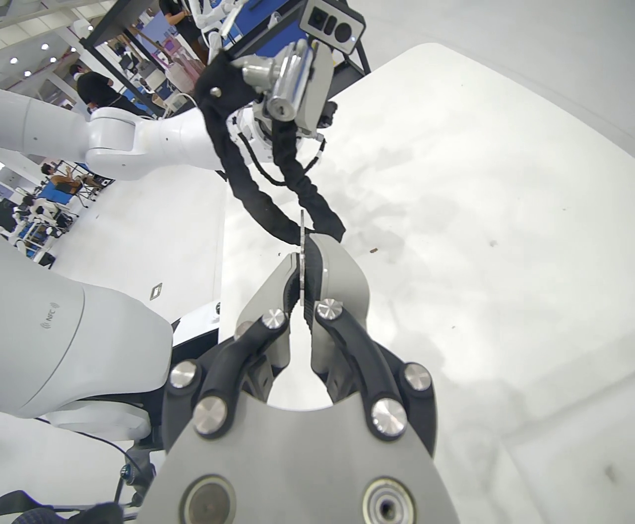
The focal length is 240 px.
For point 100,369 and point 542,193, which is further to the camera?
point 100,369

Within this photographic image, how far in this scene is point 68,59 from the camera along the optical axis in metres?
3.841

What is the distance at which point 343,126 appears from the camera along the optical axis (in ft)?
1.655

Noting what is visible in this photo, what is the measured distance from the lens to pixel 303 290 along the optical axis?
0.117 metres

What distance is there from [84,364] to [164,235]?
2272 mm

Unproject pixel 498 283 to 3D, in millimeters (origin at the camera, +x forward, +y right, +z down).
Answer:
(229, 195, 33)

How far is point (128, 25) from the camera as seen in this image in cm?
81.8

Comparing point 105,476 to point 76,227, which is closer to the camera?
point 105,476

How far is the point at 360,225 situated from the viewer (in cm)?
35.5

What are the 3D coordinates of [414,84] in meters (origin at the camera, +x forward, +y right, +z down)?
(0.450, 0.214, -0.336)

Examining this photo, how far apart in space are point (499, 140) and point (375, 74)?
1.236 feet

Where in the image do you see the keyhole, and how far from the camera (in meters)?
[282, 111], 0.145 meters

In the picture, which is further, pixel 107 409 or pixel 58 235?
pixel 58 235

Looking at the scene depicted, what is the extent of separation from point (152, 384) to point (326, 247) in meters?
0.499

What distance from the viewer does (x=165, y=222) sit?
2.442m

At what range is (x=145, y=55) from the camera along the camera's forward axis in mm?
931

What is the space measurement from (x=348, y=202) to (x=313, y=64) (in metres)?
0.240

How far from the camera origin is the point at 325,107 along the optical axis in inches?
8.48
